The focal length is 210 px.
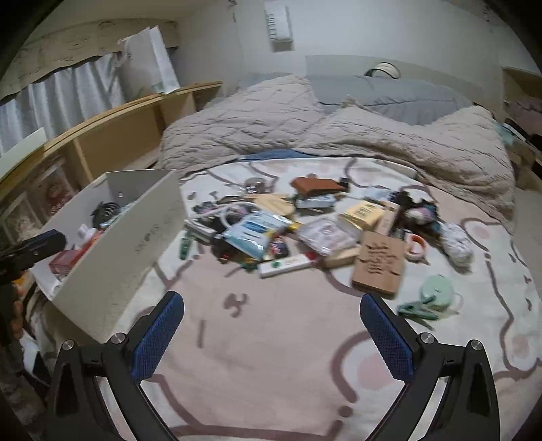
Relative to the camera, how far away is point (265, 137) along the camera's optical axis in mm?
646

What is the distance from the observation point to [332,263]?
270mm

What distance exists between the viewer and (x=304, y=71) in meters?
0.934

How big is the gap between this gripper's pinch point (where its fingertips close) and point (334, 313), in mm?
124

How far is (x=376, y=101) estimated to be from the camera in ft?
2.185

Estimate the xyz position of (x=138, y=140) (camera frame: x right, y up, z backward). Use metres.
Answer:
(-0.716, 0.499, -0.868)

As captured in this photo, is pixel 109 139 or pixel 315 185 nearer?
pixel 315 185

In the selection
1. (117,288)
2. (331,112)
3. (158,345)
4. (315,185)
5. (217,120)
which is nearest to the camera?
(158,345)

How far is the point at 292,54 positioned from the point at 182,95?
26.19 inches

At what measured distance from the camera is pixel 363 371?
157mm

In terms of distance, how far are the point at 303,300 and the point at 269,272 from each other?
0.061 metres

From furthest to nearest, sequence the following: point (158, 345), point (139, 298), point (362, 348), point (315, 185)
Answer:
point (315, 185)
point (139, 298)
point (362, 348)
point (158, 345)

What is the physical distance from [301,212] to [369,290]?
0.193 m

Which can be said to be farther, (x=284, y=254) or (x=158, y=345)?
(x=284, y=254)

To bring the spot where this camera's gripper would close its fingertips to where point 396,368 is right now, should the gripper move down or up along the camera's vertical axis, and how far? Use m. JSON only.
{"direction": "down", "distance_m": 0.017}

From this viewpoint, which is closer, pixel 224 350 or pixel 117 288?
pixel 224 350

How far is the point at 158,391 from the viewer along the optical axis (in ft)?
0.512

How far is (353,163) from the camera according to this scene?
18.00 inches

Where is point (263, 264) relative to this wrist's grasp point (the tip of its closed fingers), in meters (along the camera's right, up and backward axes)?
(-0.014, -0.005, -0.161)

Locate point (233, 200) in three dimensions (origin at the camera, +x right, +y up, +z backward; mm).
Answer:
(-84, 71, -441)

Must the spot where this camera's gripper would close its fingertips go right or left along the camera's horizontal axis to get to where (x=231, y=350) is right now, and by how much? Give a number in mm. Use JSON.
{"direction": "left", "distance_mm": 46}

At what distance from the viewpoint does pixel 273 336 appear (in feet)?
0.680

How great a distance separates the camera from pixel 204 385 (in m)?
0.166

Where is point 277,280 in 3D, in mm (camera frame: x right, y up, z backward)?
(6, -61, -269)

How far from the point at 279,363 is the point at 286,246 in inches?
6.74

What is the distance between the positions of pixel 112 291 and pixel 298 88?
0.874 m

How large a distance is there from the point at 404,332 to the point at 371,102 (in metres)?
0.917
